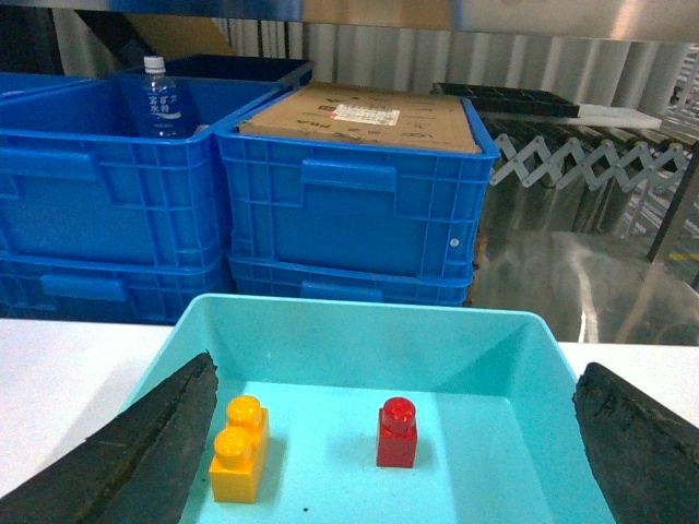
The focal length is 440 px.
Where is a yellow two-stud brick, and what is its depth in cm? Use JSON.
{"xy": [238, 448], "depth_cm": 30.7}
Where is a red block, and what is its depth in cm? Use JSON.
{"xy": [395, 433], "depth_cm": 34.9}
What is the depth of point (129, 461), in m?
0.068
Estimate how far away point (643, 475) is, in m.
0.079
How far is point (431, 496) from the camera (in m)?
0.346
